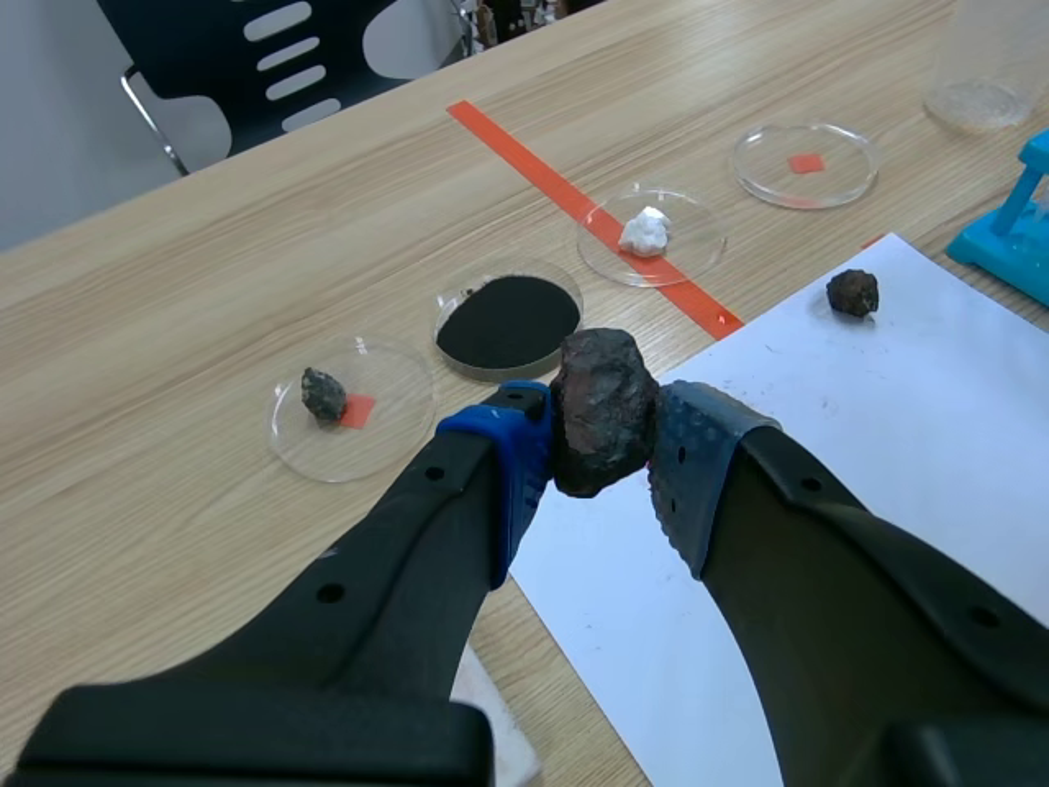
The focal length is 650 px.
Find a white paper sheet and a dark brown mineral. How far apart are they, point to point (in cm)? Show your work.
White paper sheet: pixel (920, 400), depth ≈ 31.0 cm
Dark brown mineral: pixel (322, 392), depth ≈ 32.9 cm
Offset across the image ≈ 29.5 cm
Depth offset = 32.9 - 31.0 = 1.9 cm
Total distance = √(offset across the image² + depth offset²) = √(29.5² + 1.9²) = 29.6 cm
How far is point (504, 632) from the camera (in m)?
0.266
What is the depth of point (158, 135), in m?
0.830
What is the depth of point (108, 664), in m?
0.276
